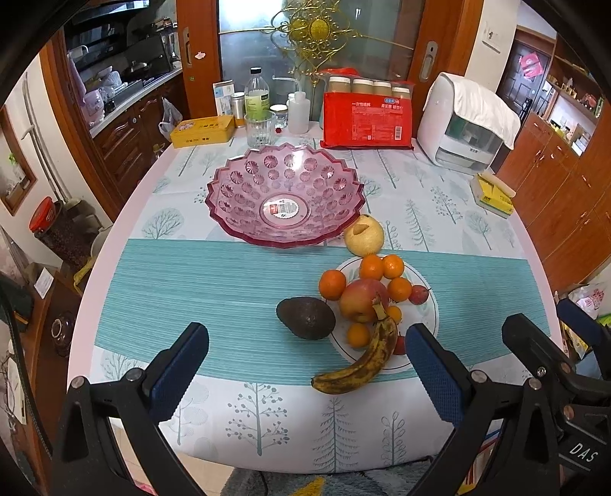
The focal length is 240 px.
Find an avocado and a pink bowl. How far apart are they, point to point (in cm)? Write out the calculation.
Avocado: at (308, 317), depth: about 29.1 cm
Pink bowl: at (285, 195), depth: about 47.1 cm
Difference in the image plane: about 20.9 cm
Depth difference = 47.1 - 29.1 = 18.0 cm
Distance = sqrt(difference in the image plane^2 + depth difference^2) = sqrt(20.9^2 + 18.0^2) = 27.6 cm
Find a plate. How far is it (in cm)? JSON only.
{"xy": [427, 312], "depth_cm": 35.2}
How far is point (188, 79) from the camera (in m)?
0.549
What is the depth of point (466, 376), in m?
0.063
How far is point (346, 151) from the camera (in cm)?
58.9
